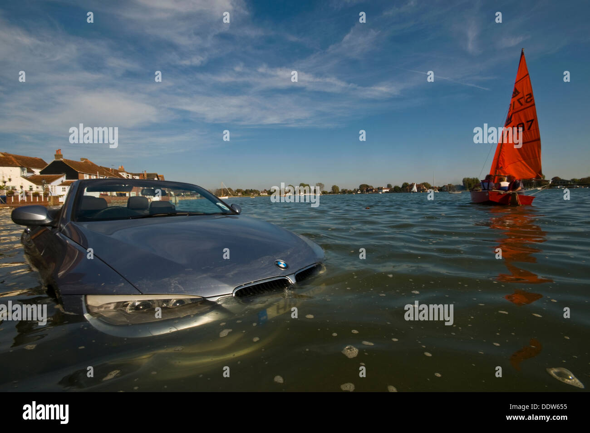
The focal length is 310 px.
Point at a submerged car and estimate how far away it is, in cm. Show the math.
Location: (158, 254)
Opposite edges: (23, 244), (321, 266)
Apparent span = √((321 - 23)² + (266 - 244)²) = 299 px
Physical span ≈ 205.8 cm
Depth = focal length × physical span / apparent span = 310 × 205.8 / 299 = 213.4 cm
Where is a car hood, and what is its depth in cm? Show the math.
Location: (194, 252)
Opposite edges: (64, 234), (322, 256)
Apparent span = √((322 - 64)² + (256 - 234)²) = 259 px
Physical span ≈ 178.2 cm
Depth = focal length × physical span / apparent span = 310 × 178.2 / 259 = 213.3 cm
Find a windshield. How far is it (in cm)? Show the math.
Location: (143, 200)
Opposite edges: (76, 200), (232, 210)
Apparent span = √((232 - 76)² + (210 - 200)²) = 156 px
Physical span ≈ 137.6 cm
Depth = focal length × physical span / apparent span = 310 × 137.6 / 156 = 273.4 cm
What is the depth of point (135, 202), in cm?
268.4
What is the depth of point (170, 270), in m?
1.990
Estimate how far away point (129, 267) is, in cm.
196.1
